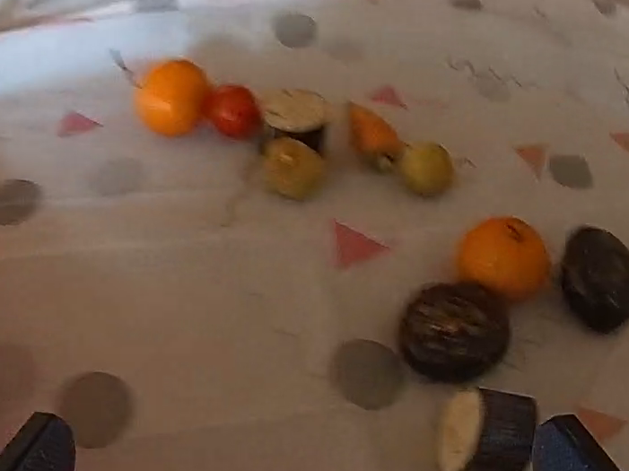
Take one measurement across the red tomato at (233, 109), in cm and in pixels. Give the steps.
Physical span: about 2.9 cm
Endpoints: (233, 84), (233, 139)
Span in pixels = 139 - 84 = 55 px
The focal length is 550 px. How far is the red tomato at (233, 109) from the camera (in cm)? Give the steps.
Distance = focal length * physical span / span in pixels = 550 * 2.9 / 55 = 29.0 cm
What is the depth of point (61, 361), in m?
0.200
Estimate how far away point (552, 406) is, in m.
0.202
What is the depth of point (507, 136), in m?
0.317
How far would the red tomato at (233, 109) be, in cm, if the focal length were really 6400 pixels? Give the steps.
Distance = focal length * physical span / span in pixels = 6400 * 2.9 / 55 = 337.5 cm
